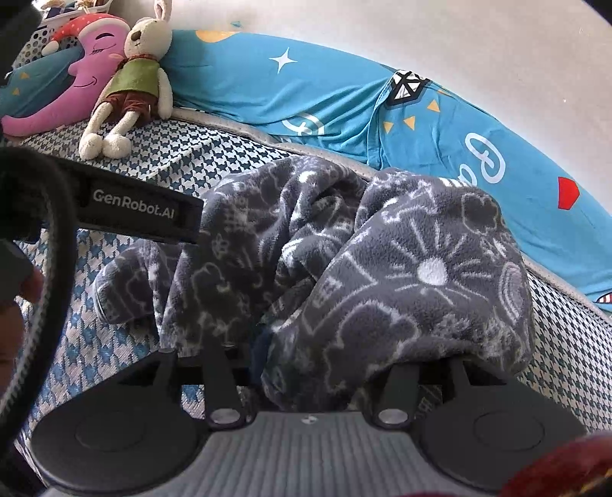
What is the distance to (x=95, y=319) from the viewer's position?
189 millimetres

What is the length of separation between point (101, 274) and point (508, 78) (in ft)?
2.023

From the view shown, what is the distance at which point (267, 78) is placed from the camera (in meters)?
0.408

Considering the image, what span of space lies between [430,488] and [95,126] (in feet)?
1.730

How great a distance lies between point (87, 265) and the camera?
0.222 m

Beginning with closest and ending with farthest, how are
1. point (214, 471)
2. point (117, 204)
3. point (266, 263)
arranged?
point (214, 471) < point (117, 204) < point (266, 263)

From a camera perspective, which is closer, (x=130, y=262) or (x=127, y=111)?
(x=130, y=262)

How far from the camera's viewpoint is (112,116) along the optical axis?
0.359 m

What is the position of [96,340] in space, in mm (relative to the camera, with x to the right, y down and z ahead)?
(-172, 64, 178)

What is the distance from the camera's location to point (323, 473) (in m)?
0.040

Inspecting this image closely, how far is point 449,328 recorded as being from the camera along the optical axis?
0.081 metres

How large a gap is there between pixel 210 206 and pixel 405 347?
0.498 ft

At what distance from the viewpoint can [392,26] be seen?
351 millimetres

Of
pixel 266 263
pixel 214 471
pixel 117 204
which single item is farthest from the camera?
pixel 266 263

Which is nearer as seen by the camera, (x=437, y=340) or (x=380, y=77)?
(x=437, y=340)

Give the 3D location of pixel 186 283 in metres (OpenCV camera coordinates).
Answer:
(-0.072, 0.012, 0.157)

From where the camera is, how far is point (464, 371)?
0.069m

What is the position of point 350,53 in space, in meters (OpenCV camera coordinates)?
(0.070, -0.350, 0.379)

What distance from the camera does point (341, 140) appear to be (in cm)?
41.7

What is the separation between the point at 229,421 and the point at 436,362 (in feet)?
0.210

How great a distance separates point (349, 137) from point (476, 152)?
0.202 meters

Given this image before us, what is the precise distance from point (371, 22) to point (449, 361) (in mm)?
538

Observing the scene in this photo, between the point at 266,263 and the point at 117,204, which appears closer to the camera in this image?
the point at 117,204
